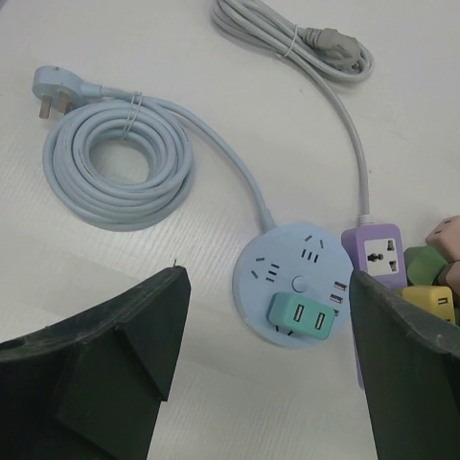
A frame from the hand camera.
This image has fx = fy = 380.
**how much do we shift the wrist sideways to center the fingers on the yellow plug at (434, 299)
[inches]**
right: 5.2

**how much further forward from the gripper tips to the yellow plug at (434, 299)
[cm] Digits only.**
7.2

